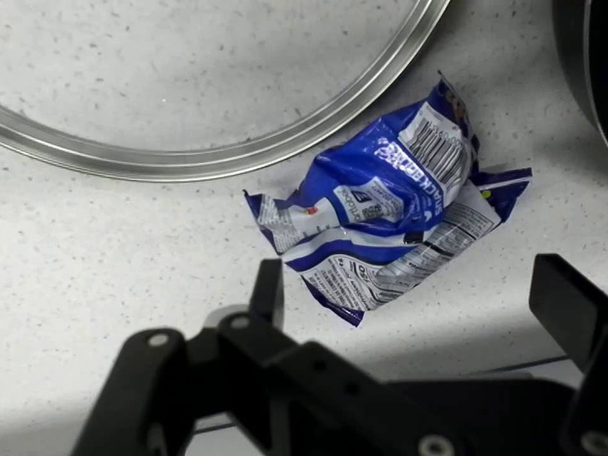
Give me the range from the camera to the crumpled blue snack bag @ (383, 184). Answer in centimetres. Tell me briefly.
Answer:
Looks like 24 centimeters.
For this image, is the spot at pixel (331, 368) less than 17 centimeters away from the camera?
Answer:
yes
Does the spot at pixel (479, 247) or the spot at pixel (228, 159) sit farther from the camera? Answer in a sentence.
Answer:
That would be the spot at pixel (479, 247).
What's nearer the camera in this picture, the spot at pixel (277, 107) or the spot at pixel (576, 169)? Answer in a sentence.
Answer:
The spot at pixel (277, 107) is closer to the camera.
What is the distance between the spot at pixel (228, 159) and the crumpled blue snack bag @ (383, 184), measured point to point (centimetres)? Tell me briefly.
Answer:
Somewhere around 8 centimeters.
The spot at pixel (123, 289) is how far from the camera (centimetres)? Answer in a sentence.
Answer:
That's 31 centimeters.
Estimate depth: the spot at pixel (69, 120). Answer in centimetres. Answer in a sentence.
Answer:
It's roughly 23 centimeters from the lens.
